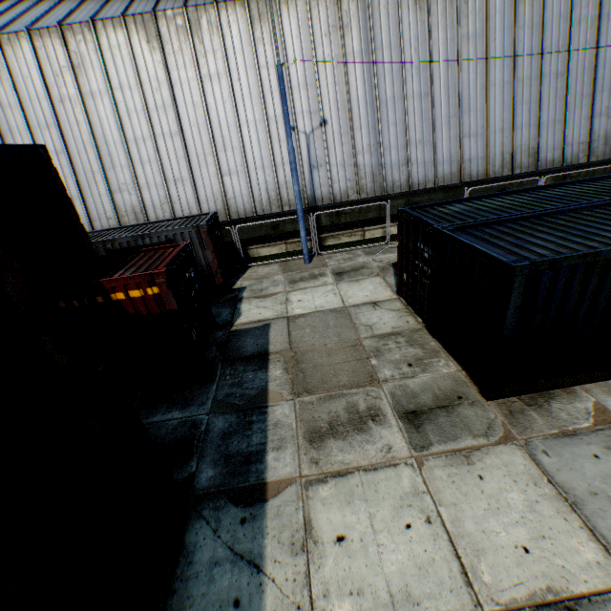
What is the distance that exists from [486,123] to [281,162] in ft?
36.5

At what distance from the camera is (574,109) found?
16.4m

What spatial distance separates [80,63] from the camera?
1457 cm

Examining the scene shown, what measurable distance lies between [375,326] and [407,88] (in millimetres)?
13757

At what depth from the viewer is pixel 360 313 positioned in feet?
33.2

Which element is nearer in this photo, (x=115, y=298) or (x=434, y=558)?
(x=434, y=558)

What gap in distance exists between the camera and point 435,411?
629cm

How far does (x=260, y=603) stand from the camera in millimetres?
4020

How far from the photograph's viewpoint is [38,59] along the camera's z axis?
1443 cm

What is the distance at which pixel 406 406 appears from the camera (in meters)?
6.52

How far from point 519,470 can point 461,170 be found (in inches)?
639

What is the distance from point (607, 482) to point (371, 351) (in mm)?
4807

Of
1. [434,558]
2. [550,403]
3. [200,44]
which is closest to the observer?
[434,558]

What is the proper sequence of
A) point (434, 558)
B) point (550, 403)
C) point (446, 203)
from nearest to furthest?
point (434, 558)
point (550, 403)
point (446, 203)

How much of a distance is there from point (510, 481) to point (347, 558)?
2.86 meters

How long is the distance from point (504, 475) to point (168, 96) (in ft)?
63.6

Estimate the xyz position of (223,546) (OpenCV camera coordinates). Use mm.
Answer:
(-1246, 3680, 4664)

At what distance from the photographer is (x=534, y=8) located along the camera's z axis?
49.6 ft

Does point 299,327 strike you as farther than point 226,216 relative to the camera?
No

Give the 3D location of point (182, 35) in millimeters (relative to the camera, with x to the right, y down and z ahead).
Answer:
(-5838, -12835, 14539)

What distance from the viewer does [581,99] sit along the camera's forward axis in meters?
16.3

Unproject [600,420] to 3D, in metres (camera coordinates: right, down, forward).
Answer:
(5.44, 2.12, 5.62)
